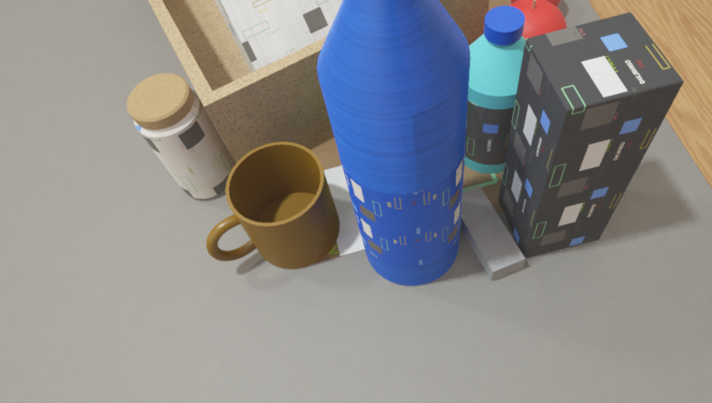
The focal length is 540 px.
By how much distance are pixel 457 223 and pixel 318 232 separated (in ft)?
0.401

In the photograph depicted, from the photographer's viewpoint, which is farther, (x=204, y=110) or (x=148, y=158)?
(x=148, y=158)

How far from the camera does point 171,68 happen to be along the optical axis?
2.227 feet

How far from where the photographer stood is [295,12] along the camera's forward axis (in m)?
0.581

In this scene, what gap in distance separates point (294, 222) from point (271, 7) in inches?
10.36

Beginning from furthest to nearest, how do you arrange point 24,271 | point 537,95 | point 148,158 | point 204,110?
point 148,158
point 24,271
point 204,110
point 537,95

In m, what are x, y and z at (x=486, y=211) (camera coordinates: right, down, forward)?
(0.119, 0.010, 0.491)

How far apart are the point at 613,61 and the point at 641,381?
0.251m

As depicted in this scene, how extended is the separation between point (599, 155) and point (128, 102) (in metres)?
0.382

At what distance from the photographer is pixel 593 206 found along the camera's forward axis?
42.2cm

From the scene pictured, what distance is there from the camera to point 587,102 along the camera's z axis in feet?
1.026

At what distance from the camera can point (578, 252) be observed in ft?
1.573

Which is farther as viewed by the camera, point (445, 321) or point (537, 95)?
point (445, 321)

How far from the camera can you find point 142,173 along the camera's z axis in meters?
0.595

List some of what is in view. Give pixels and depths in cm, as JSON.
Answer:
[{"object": "box", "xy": [581, 129], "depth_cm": 33.1}, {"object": "bottle", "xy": [493, 88], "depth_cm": 43.7}, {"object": "jar", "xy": [181, 134], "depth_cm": 47.7}, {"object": "block", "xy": [489, 235], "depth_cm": 47.8}]

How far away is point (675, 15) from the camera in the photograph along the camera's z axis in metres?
1.739

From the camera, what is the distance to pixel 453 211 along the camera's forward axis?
1.325 feet

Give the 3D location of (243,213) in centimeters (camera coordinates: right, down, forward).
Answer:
(-10.3, 1.1, 49.3)
